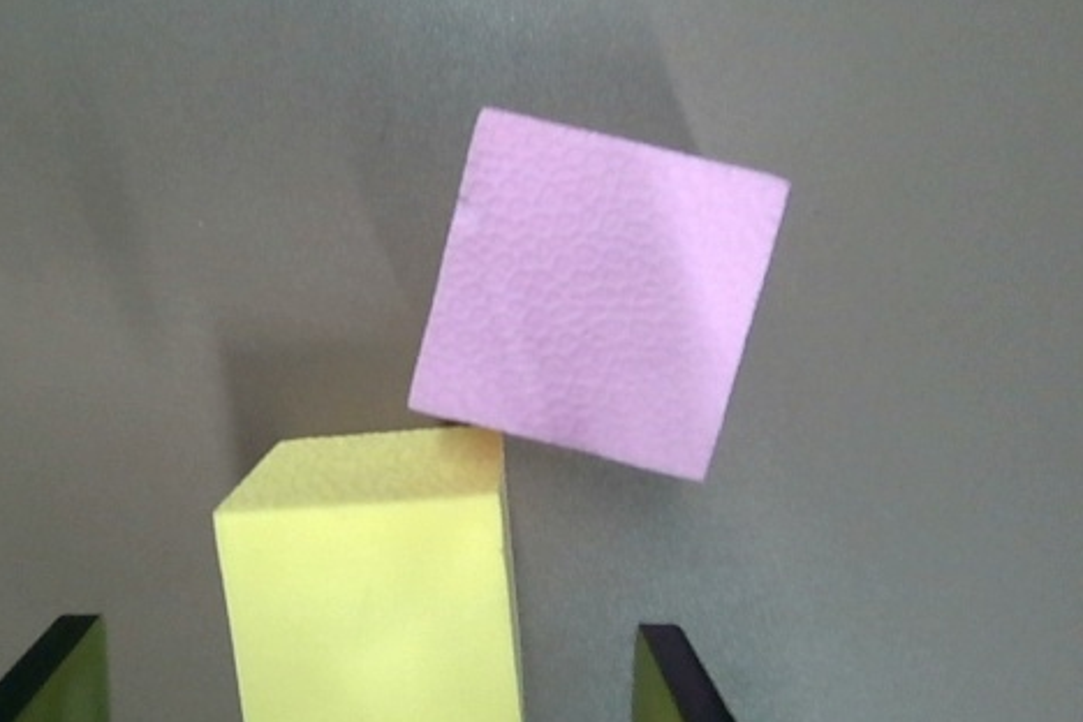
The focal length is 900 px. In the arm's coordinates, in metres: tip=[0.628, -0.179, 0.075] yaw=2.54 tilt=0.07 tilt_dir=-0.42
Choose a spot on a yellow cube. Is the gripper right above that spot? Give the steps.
Yellow cube: pixel (362, 544)
Going straight down, the gripper lands at: (386, 618)
Gap right in the image ≈ -0.005 m
Gap up in the image ≈ 0.016 m
Image right, in the arm's axes = (cos(yaw), sin(yaw)) = (cos(2.54), sin(2.54)) = (-0.824, 0.566)
Image up, in the arm's axes = (-sin(yaw), cos(yaw)) = (-0.566, -0.824)
Move = gap right * image right + gap up * image up = -0.005 * (-0.824, 0.566) + 0.016 * (-0.566, -0.824) = (-0.005, -0.016) m
New position = tip + move = (0.628, -0.179) + (-0.005, -0.016) = (0.623, -0.195) m
Distance to move = sqrt((-0.005)^2 + (-0.016)^2) = 0.017 m
Lined up (within 0.02 m)? 0.017 < 0.02, so yes
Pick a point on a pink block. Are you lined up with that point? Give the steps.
Pink block: pixel (602, 262)
Going straight down, the gripper lands at: (386, 618)
Gap right in the image ≈ 0.043 m
Gap up in the image ≈ 0.073 m
Image right, in the arm's axes = (cos(yaw), sin(yaw)) = (cos(2.54), sin(2.54)) = (-0.824, 0.566)
Image up, in the arm's axes = (-sin(yaw), cos(yaw)) = (-0.566, -0.824)
Move = gap right * image right + gap up * image up = 0.043 * (-0.824, 0.566) + 0.073 * (-0.566, -0.824) = (-0.077, -0.036) m
New position = tip + move = (0.628, -0.179) + (-0.077, -0.036) = (0.551, -0.215) m
Distance to move = sqrt((-0.077)^2 + (-0.036)^2) = 0.085 m
Lined up (within 0.02 m)? 0.085 >= 0.02, so no
